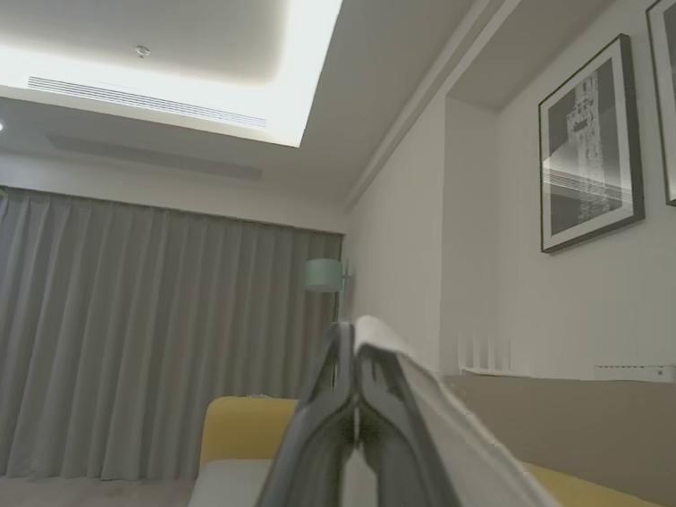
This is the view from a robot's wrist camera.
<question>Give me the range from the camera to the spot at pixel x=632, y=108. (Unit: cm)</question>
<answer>131.1 cm.</answer>
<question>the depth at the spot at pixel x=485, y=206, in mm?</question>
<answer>1984 mm.</answer>
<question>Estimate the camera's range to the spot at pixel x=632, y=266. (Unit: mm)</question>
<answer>1232 mm.</answer>
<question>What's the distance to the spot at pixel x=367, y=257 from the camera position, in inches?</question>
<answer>119.4 in.</answer>
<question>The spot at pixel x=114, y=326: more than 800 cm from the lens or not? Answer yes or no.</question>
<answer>No.</answer>
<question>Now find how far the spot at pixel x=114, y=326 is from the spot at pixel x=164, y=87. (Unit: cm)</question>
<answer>174.9 cm.</answer>
